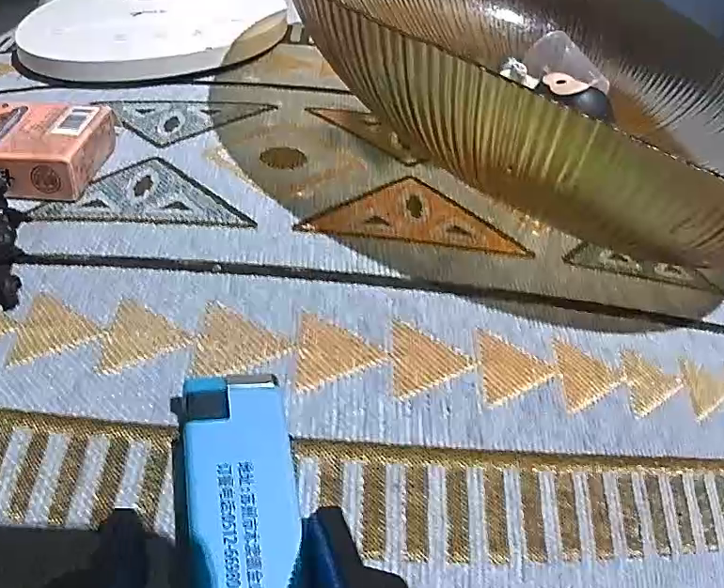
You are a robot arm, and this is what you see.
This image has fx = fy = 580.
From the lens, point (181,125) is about 23.2 centimetres away.
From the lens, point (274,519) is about 11.1 centimetres away.
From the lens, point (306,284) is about 17.6 centimetres away.
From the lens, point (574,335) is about 18.2 centimetres away.
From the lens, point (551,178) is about 15.4 centimetres away.
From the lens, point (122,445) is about 12.8 centimetres away.
